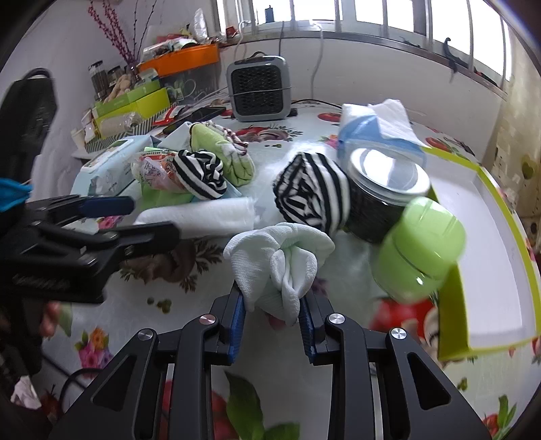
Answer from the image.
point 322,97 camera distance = 54.9 cm
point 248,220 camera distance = 16.6 cm
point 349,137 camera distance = 17.2 cm
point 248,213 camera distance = 16.7 cm
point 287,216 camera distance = 18.6 cm
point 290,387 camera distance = 9.9 cm
